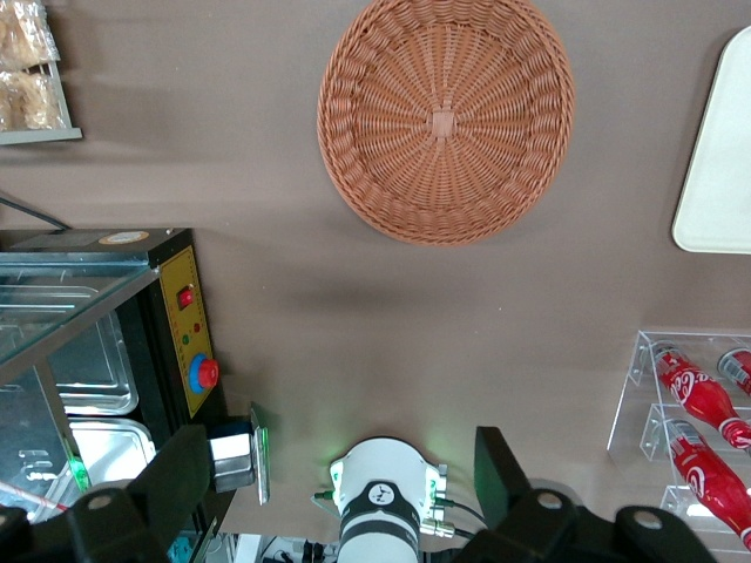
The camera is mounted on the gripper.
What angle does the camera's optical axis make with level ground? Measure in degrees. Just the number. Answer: 68
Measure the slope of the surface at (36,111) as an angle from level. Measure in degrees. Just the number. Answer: 9
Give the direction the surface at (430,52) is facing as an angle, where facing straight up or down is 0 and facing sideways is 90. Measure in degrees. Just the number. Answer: 3
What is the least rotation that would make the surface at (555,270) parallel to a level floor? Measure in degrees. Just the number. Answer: 0
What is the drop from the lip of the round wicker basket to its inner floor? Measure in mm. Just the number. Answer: 45
